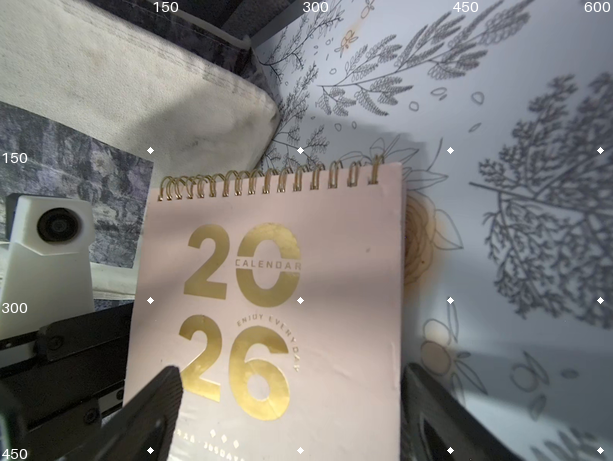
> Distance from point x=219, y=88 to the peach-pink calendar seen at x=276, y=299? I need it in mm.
about 175 mm
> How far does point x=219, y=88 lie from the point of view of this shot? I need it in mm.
about 204 mm
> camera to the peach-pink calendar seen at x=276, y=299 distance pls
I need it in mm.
about 107 mm
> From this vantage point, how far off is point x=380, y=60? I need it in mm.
about 132 mm
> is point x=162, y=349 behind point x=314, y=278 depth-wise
yes
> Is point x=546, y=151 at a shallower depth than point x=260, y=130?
yes
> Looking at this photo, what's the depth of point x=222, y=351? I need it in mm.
about 114 mm
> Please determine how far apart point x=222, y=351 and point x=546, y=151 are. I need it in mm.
about 133 mm
